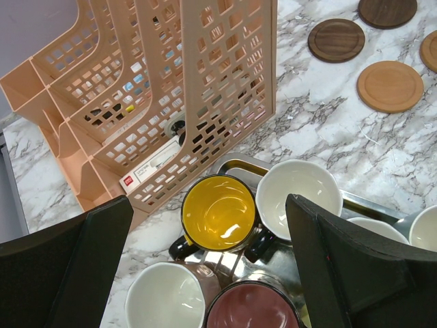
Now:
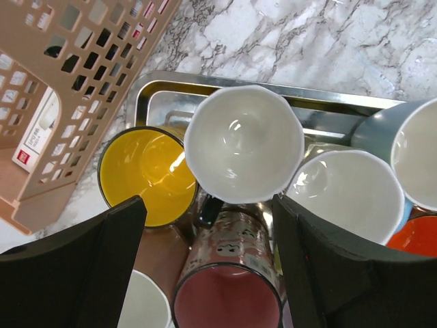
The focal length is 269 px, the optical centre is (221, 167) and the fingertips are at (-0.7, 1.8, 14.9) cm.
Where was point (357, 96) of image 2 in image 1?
[387, 208]
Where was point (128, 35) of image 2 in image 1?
[234, 124]
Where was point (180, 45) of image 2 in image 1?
[260, 143]
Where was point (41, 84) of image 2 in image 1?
[161, 140]
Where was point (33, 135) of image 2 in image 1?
[142, 168]
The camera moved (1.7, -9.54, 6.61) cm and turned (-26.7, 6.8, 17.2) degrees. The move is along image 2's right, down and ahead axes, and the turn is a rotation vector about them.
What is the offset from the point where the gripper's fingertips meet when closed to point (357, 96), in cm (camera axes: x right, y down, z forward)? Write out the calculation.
In image 1: (387, 208)
Lens distortion: small
Without the rotation = (387, 208) rotated by (26.7, -6.8, -17.2) degrees = (342, 34)
Disparity in y = 34 - 96 = -62 px
Pixels from centre = 34 - 167 = -133 px
Depth = (focal length · move down - pixels from centre · move ahead) / disparity = (269 · (-9.54) - (-133) · 6.61) / (-62) = (-2566.26 - (-879.13)) / (-62) = -1687.13 / (-62) = 27.2 cm
Right of the camera ≈ 13.9 cm
Down from the camera ≈ -7.4 cm
Offset = (right, down, depth) - fingertips = (13.9, -7.4, 27.2) - (-0.7, 1.8, 14.9) = (14.6, -9.2, 12.3) cm
Between the fingers? no
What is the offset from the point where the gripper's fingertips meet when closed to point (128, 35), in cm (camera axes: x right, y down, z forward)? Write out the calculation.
In image 1: (234, 124)
Lens distortion: small
Without the rotation = (234, 124) rotated by (26.7, -6.8, -17.2) degrees = (163, -23)
Disparity in y = -23 - 35 = -58 px
Pixels from centre = -23 - 167 = -190 px
Depth = (focal length · move down - pixels from centre · move ahead) / disparity = (269 · (-9.54) - (-190) · 6.61) / (-58) = (-2566.26 - (-1255.9)) / (-58) = -1310.36 / (-58) = 22.6 cm
Right of the camera ≈ -7.9 cm
Down from the camera ≈ -11.3 cm
Offset = (right, down, depth) - fingertips = (-7.9, -11.3, 22.6) - (-0.7, 1.8, 14.9) = (-7.2, -13.1, 7.7) cm
Between the fingers? no
